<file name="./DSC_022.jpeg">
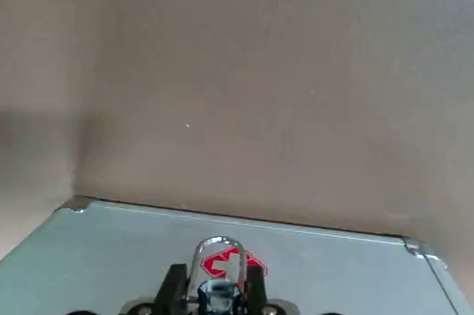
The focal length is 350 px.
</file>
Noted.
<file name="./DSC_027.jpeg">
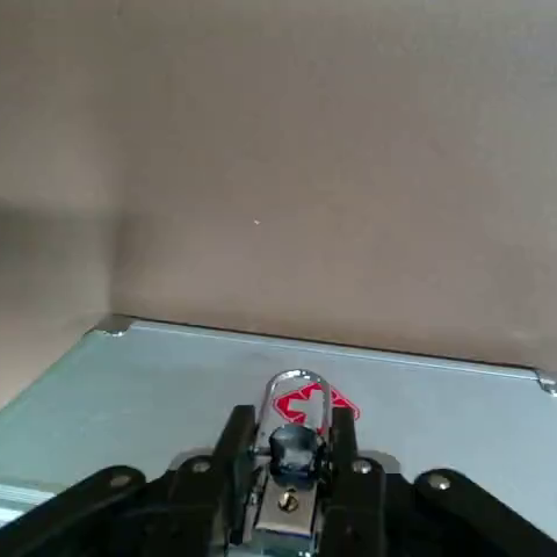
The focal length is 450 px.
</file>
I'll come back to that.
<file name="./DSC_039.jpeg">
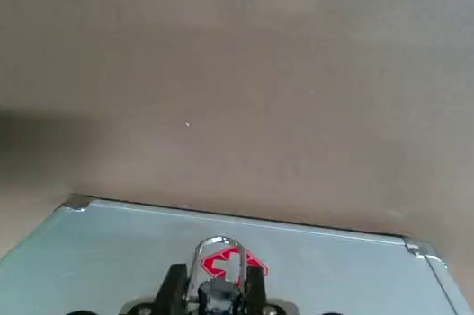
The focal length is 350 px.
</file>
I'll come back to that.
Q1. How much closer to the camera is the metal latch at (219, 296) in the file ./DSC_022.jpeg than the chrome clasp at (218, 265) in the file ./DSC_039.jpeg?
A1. 5.0 centimetres.

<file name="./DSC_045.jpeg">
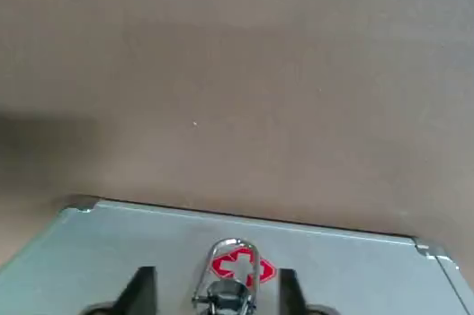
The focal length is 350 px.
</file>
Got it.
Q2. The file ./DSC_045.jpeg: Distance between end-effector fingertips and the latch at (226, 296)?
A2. Around 1.9 centimetres.

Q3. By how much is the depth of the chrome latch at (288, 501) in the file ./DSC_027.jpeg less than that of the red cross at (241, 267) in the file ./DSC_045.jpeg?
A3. 5.1 centimetres.

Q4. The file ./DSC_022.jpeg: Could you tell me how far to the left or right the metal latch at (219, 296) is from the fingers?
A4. Right by 0.2 centimetres.

